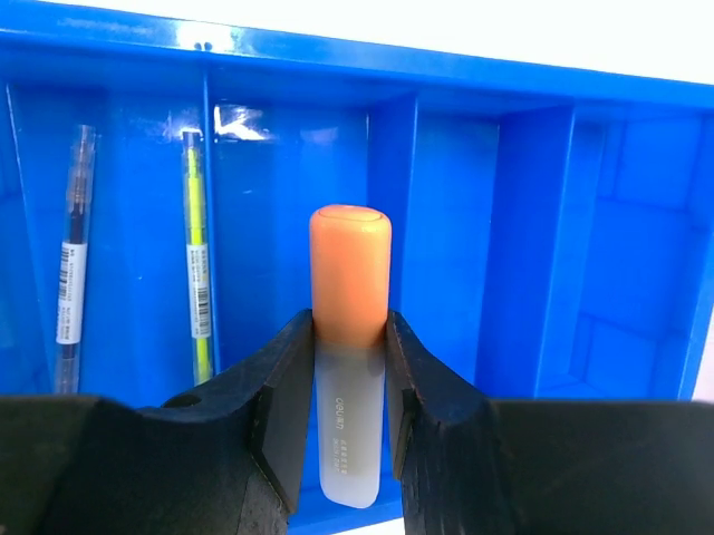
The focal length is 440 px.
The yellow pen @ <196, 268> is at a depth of 213 millimeters.
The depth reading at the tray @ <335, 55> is 142 millimeters.
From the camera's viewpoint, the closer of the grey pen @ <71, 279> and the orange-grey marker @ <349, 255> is the orange-grey marker.
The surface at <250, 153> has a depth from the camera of 215 millimeters.
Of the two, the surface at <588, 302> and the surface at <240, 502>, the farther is the surface at <588, 302>.
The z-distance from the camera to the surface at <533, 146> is 231 millimeters.
